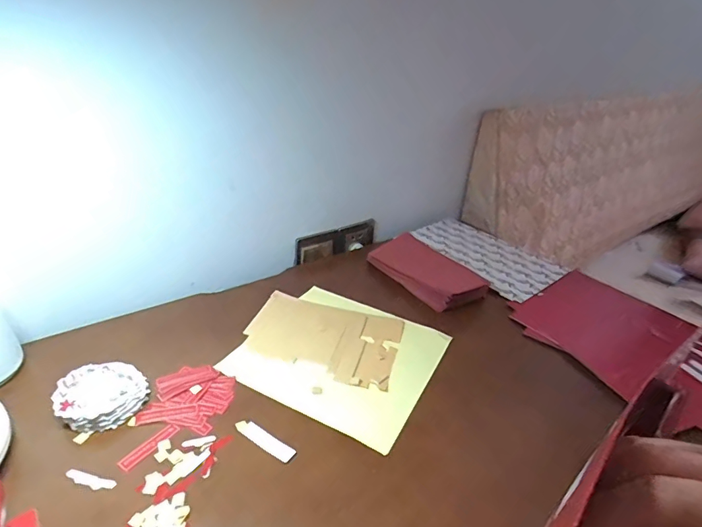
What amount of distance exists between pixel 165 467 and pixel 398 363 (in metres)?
0.27

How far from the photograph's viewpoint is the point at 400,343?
1.880 ft

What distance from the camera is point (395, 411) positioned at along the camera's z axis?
46.8cm

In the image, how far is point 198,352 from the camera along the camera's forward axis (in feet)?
1.82

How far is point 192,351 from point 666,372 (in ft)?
2.05

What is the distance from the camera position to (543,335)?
24.65 inches

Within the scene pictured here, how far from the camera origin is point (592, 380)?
537mm

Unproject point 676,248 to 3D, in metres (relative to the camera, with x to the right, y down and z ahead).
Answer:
(1.713, -0.078, 2.297)

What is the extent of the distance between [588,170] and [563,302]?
74.7 cm

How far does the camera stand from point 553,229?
1150 millimetres

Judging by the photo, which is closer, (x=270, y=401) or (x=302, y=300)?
(x=270, y=401)

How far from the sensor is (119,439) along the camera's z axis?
1.367 feet

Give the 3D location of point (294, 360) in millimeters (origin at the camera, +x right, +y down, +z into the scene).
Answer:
(-67, 116, 521)

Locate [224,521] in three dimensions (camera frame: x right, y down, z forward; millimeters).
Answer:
(-102, 208, 352)

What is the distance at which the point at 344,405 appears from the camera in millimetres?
470

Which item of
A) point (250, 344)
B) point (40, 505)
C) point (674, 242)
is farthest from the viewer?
point (674, 242)

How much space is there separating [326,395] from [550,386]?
0.28 m

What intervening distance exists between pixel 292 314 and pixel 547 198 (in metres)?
0.77

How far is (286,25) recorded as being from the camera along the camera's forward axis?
2.205 feet

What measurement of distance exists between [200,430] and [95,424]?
0.10m

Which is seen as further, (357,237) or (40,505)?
(357,237)

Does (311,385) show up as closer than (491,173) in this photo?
Yes

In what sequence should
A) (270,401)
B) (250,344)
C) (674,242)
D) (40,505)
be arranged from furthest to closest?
(674,242) → (250,344) → (270,401) → (40,505)
